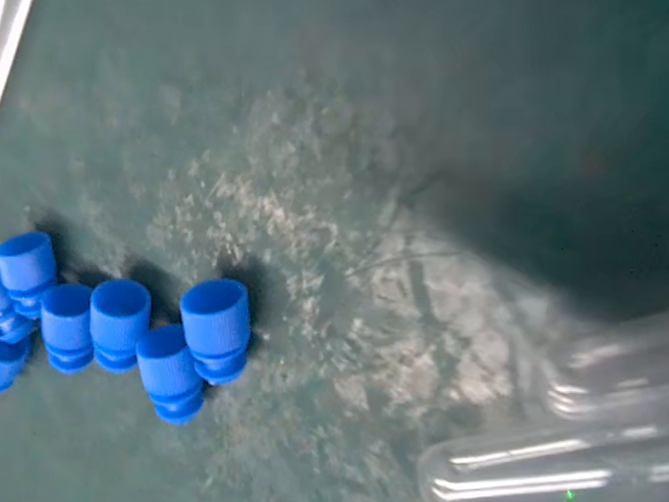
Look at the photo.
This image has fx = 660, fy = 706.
Length of the straight line joining the surface at (x=82, y=472) and the surface at (x=111, y=131), in millimetres?
The distance is about 104 millimetres.
How far is the surface at (x=263, y=54) away from the surface at (x=218, y=397), in millimetres?
Straight line: 83 millimetres.
Checking: how far is the surface at (x=64, y=215) from the surface at (x=49, y=18), in millimetres?
That's roughly 52 millimetres.
how far away is the surface at (x=457, y=401) from the camera in this shot
In millimetres, please.
The depth is 153 millimetres.
How far away from the viewer does the surface at (x=263, y=54) sit, in millimetres?
About 145 millimetres from the camera.
Tell me the distance between the camera and the surface at (x=82, y=472). In millimetres, please.
Roughly 202 millimetres.
Compute the depth of the surface at (x=218, y=397) in camera coordinates. In millimetres, please.
I'd estimate 175 millimetres.
